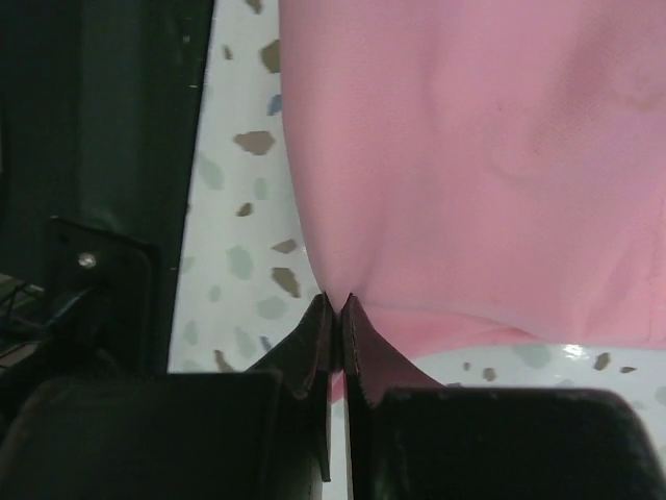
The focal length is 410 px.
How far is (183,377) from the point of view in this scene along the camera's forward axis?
0.112 feet

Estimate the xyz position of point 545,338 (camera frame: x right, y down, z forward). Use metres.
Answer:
(0.098, 0.039, 0.194)

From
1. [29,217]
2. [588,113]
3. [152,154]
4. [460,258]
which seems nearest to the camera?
[588,113]

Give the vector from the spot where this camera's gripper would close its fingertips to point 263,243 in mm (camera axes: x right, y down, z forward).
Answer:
(-40, -25, 68)

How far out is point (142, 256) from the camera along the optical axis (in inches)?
8.92

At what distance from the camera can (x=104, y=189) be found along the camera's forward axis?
22.3 centimetres

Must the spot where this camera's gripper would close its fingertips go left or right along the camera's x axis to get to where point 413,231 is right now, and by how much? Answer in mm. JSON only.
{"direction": "right", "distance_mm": 33}

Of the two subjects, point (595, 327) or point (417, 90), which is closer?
point (417, 90)

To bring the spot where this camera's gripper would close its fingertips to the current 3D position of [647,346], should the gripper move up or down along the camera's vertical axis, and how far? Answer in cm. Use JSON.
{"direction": "down", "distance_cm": 2.3}

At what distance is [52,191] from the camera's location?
0.757ft

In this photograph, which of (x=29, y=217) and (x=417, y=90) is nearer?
(x=417, y=90)

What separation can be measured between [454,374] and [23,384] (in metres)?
0.223

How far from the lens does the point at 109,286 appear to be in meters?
0.234

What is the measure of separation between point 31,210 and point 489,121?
0.255 m

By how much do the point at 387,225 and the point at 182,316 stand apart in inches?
5.53

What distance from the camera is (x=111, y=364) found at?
0.807ft

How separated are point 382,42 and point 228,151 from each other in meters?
0.094

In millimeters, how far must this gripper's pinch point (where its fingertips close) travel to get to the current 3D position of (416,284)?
52

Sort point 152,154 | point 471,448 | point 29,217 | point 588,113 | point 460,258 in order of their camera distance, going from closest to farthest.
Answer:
point 471,448 < point 588,113 < point 460,258 < point 152,154 < point 29,217

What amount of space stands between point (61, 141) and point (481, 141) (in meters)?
0.215

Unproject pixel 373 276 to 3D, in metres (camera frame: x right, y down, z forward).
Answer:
(0.014, 0.009, 0.184)

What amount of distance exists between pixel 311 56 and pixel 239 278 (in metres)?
0.124

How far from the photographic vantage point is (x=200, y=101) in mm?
199

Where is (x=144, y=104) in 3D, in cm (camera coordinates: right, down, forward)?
(-9.9, -7.6, 20.3)

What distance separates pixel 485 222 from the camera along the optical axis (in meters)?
0.177

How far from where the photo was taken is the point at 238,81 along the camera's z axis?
193 mm

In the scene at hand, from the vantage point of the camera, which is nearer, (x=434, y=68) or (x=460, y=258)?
(x=434, y=68)
